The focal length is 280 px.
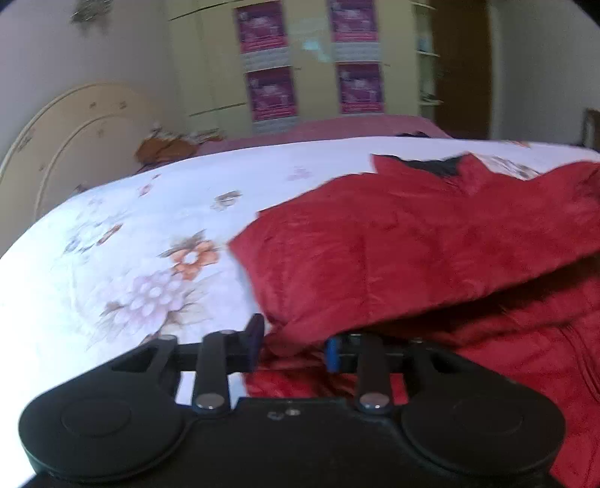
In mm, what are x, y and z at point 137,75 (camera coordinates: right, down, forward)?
(-1044, -1179, 1317)

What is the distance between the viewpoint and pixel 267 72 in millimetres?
1906

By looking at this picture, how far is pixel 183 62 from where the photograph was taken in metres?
1.78

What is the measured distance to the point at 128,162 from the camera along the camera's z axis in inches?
50.81

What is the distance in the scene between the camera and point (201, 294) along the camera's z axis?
0.22 m

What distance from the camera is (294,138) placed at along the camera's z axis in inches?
59.18

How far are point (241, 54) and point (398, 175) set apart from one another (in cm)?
220.9

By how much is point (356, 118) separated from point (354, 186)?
67.76 inches

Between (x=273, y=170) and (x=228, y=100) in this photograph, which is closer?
(x=273, y=170)

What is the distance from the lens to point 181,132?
1.98m

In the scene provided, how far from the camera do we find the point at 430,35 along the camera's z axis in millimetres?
1867

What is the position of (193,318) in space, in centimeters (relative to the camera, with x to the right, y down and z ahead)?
(-8.0, 4.9, 20.2)

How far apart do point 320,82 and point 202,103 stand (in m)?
1.01

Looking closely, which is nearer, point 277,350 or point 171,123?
point 277,350

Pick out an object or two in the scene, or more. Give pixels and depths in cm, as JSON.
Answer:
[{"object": "bedspread", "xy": [150, 233], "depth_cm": 32.1}]

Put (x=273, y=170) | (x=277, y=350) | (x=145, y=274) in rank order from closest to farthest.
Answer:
(x=277, y=350), (x=145, y=274), (x=273, y=170)

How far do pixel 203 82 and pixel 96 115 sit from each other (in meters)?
1.23

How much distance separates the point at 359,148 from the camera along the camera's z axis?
465 millimetres
